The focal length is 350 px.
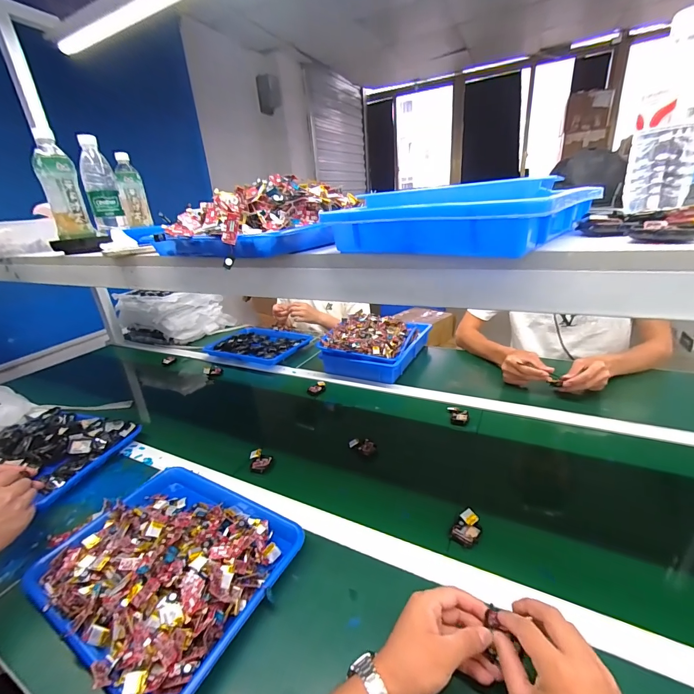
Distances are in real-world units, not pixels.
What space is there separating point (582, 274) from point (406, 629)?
38.1 cm

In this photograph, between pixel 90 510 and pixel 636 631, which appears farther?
pixel 90 510

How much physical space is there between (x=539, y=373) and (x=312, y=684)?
72.1cm

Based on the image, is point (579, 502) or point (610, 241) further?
point (579, 502)

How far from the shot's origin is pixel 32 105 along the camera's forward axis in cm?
102.0

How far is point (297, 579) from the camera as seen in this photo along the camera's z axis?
46.0 centimetres

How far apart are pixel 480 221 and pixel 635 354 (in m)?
0.87

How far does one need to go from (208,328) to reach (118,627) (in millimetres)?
1093

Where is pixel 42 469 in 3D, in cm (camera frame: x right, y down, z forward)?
(-62.0, 24.9, 70.8)

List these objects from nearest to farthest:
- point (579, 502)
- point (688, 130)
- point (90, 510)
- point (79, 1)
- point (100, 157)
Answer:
point (688, 130) < point (90, 510) < point (100, 157) < point (579, 502) < point (79, 1)

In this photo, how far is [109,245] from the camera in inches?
23.32

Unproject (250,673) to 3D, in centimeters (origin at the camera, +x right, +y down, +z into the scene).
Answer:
(-10.5, 35.4, 37.7)

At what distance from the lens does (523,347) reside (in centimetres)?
106.9

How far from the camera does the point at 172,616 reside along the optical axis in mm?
399

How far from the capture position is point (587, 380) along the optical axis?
763 mm

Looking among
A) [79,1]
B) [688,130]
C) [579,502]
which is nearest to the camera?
[688,130]

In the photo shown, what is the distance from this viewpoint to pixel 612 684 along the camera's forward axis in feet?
0.90

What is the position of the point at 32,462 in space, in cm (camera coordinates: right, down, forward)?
(-65.9, 24.2, 72.8)

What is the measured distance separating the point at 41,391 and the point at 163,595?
33.86 inches

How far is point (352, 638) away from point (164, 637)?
0.21 meters

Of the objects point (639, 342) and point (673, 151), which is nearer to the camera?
point (673, 151)

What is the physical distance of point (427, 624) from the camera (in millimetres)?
347

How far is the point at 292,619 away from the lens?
42.1 centimetres
